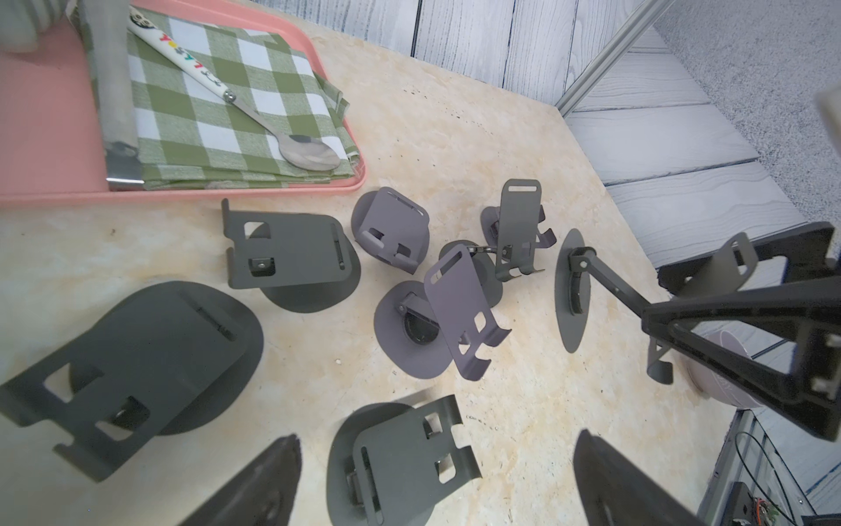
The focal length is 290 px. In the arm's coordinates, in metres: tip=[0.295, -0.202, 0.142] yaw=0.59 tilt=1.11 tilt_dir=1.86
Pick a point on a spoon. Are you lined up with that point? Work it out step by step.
Spoon: pixel (305, 150)
Where the gripper would land if lowered vertically: (330, 461)
Error right in the image ≈ -0.066 m
Error up in the image ≈ 0.218 m
Image right, in the arm's axes = (cos(yaw), sin(yaw)) = (cos(0.59), sin(0.59)) = (0.831, 0.556)
Image up, in the arm's axes = (-sin(yaw), cos(yaw)) = (-0.556, 0.831)
Move = error right × image right + error up × image up = -0.066 × (0.831, 0.556) + 0.218 × (-0.556, 0.831) = (-0.176, 0.144) m
New position = tip + move = (0.295, -0.202) + (-0.176, 0.144) = (0.119, -0.058) m
Length of the move = √((-0.176)² + 0.144²) = 0.227 m
Lined up (within 0.02 m)? 0.227 ≥ 0.02, so no
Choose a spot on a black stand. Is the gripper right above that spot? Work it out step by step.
Black stand: pixel (164, 360)
Where the gripper would land if lowered vertically: (330, 461)
Error right in the image ≈ -0.098 m
Error up in the image ≈ 0.042 m
Image right, in the arm's axes = (cos(yaw), sin(yaw)) = (cos(0.59), sin(0.59)) = (0.831, 0.556)
Image up, in the arm's axes = (-sin(yaw), cos(yaw)) = (-0.556, 0.831)
Move = error right × image right + error up × image up = -0.098 × (0.831, 0.556) + 0.042 × (-0.556, 0.831) = (-0.105, -0.020) m
New position = tip + move = (0.295, -0.202) + (-0.105, -0.020) = (0.190, -0.222) m
Length of the move = √((-0.105)² + (-0.020)²) = 0.107 m
Lined up (within 0.02 m)? 0.107 ≥ 0.02, so no
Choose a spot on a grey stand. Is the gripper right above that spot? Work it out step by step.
Grey stand: pixel (296, 260)
Where the gripper would land if lowered vertically: (330, 461)
Error right in the image ≈ -0.051 m
Error up in the image ≈ 0.117 m
Image right, in the arm's axes = (cos(yaw), sin(yaw)) = (cos(0.59), sin(0.59)) = (0.831, 0.556)
Image up, in the arm's axes = (-sin(yaw), cos(yaw)) = (-0.556, 0.831)
Move = error right × image right + error up × image up = -0.051 × (0.831, 0.556) + 0.117 × (-0.556, 0.831) = (-0.107, 0.069) m
New position = tip + move = (0.295, -0.202) + (-0.107, 0.069) = (0.188, -0.133) m
Length of the move = √((-0.107)² + 0.069²) = 0.127 m
Lined up (within 0.02 m)? 0.127 ≥ 0.02, so no
